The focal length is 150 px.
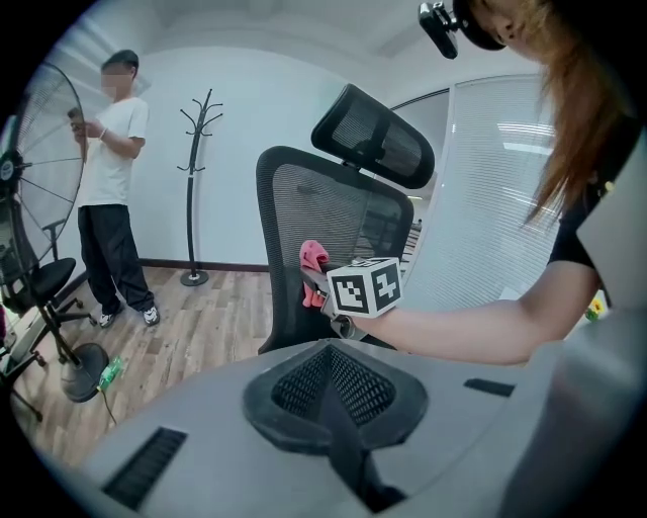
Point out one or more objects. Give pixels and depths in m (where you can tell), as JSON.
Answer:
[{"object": "white shirt", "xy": [107, 192]}, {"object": "coat stand", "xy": [189, 202], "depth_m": 1.052}, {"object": "cloth", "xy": [313, 258], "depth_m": 0.310}]

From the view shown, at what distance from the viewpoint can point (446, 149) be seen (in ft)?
2.853

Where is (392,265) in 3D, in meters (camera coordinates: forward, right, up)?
(0.191, 0.089, -0.007)

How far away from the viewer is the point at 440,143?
1.370 meters

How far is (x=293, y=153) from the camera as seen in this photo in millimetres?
300

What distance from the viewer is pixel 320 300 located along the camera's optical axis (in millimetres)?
319

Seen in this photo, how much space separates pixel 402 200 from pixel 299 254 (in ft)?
1.341

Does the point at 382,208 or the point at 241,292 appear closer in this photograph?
the point at 382,208

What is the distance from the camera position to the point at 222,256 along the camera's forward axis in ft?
4.971

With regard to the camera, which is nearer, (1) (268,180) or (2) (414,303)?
(1) (268,180)

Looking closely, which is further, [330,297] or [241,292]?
[241,292]

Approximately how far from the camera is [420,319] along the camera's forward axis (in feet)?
0.594

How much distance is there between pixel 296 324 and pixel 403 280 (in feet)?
3.909

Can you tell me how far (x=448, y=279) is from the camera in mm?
930

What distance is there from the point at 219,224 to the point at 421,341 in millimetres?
1775

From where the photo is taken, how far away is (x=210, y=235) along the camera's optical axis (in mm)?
1379

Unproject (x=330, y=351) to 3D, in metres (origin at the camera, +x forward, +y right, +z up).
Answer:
(0.094, 0.003, -0.061)

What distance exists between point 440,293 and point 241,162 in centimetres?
206.7
